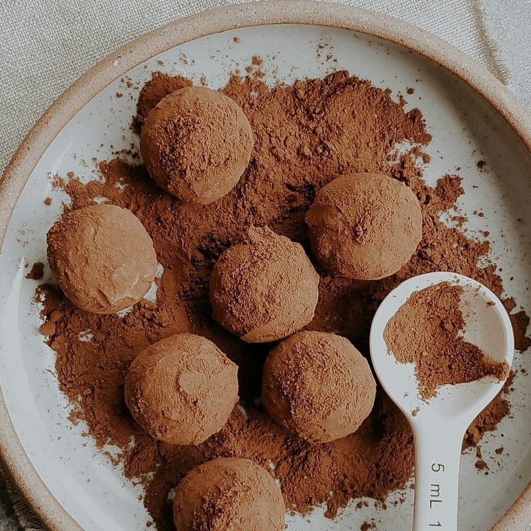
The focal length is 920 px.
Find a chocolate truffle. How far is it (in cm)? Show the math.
Position in the image: (196, 144)
Endpoints: (190, 86), (203, 203)
Size in pixels = √((203 - 190)² + (203 - 86)²) = 118 px
Physical size ≈ 2.8 cm
Depth = focal length × physical size / size in pixels = 920 × 2.8 / 118 = 21.8 cm
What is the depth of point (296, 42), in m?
0.238
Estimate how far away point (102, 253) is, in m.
0.215
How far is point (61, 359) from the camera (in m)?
0.234
